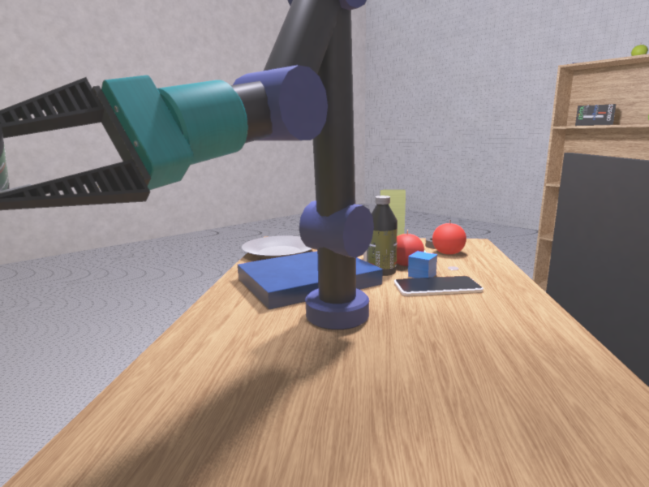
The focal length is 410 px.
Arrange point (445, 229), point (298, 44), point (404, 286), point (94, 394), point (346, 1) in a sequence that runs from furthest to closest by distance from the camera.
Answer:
1. point (94, 394)
2. point (445, 229)
3. point (404, 286)
4. point (346, 1)
5. point (298, 44)

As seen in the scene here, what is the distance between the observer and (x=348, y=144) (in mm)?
571

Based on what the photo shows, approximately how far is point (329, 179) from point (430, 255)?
35.3 centimetres

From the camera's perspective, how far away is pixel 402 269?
2.924 feet

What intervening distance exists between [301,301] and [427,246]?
460mm

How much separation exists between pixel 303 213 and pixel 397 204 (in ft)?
5.863

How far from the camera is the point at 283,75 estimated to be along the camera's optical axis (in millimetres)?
420

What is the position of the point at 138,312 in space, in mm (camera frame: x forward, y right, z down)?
(2190, -999, 368)

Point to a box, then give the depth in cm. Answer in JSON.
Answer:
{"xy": [295, 278], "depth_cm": 74.8}

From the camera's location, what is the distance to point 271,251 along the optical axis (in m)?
1.032

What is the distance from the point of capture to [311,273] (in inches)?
30.59

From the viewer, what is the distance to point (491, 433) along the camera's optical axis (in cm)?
40.2

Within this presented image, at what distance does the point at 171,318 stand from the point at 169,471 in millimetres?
1868

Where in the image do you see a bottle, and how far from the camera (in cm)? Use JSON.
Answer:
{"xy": [384, 237], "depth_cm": 82.8}

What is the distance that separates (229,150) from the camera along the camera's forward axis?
41.3cm

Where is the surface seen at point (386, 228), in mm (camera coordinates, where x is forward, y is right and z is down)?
(823, 125, -30)

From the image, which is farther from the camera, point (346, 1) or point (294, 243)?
point (294, 243)

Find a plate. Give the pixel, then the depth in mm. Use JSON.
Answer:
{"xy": [275, 247], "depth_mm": 1069}

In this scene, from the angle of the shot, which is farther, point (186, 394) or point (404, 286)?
point (404, 286)

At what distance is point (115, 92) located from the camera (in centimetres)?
34.0

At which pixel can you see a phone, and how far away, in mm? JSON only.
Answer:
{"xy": [437, 286], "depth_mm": 766}
